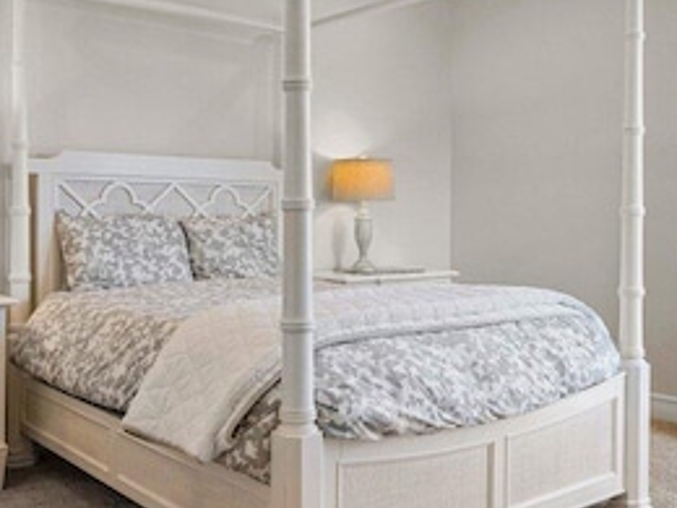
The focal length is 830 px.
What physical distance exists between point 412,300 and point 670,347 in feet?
7.34

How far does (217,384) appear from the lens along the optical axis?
87.0 inches

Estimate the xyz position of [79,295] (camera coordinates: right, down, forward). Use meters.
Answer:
(-1.03, 0.16, 3.33)

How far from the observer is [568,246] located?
474cm

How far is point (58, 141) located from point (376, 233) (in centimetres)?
203

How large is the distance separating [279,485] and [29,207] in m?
2.18

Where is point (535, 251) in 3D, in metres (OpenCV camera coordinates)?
(1.16, -0.02, 4.92)

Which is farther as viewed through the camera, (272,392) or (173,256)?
(173,256)

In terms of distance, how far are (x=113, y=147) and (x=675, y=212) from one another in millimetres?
2819

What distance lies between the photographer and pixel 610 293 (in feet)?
14.9

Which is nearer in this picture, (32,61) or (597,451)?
(597,451)

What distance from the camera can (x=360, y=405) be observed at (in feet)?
6.74

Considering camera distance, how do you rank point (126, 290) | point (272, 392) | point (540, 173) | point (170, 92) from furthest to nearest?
point (540, 173)
point (170, 92)
point (126, 290)
point (272, 392)

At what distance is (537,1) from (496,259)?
155 cm

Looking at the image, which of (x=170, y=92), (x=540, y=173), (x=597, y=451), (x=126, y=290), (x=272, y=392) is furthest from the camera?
(x=540, y=173)

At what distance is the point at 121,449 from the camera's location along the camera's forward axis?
271 centimetres

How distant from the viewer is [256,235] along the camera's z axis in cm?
398

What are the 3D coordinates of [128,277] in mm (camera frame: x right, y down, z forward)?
(-891, 97, 3543)

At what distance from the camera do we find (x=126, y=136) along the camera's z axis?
13.0 feet

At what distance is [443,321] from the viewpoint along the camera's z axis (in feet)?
8.04

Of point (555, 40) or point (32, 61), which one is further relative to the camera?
point (555, 40)

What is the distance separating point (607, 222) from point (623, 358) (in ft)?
5.83

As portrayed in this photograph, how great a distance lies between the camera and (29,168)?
141 inches
